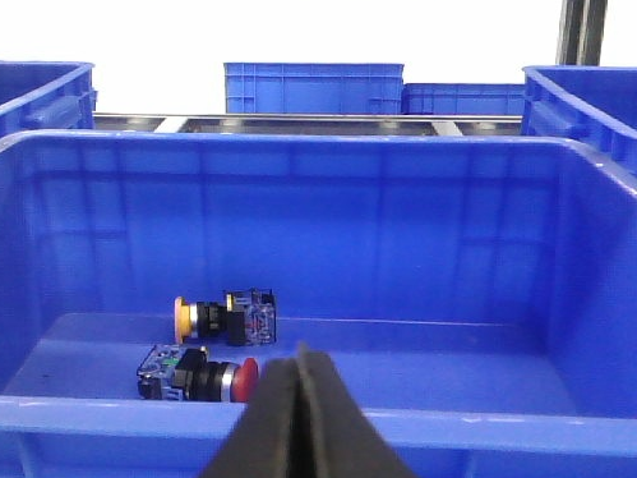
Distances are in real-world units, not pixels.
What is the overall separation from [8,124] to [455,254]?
0.405 meters

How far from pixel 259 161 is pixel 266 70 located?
109.4 cm

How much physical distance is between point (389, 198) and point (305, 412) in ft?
1.334

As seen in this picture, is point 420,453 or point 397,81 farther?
point 397,81

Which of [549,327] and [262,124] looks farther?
[262,124]

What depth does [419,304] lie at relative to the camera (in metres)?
0.529

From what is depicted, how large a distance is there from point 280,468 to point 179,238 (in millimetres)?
441

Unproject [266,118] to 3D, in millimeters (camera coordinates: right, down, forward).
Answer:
(-97, -224, 1162)

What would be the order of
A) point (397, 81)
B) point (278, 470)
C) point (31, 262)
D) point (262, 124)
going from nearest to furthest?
point (278, 470)
point (31, 262)
point (262, 124)
point (397, 81)

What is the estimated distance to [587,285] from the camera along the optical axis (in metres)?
0.435

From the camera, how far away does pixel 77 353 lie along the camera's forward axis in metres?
0.483

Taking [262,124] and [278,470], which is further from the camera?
[262,124]

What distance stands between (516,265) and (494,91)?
1.444m

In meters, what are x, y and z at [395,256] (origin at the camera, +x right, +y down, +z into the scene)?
(0.062, 0.014, 0.511)

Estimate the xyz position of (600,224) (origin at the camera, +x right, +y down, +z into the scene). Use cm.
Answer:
(18.1, -1.0, 41.8)

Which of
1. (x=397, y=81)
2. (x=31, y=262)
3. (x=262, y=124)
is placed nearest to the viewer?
(x=31, y=262)

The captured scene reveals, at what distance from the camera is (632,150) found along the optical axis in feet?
1.619

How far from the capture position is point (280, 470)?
0.077 metres

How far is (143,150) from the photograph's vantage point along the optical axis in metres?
0.474

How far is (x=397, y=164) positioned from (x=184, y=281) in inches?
7.84

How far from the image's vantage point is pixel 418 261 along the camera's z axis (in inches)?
20.17

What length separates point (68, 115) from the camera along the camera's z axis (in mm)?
686

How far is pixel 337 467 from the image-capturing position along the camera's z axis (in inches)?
3.05
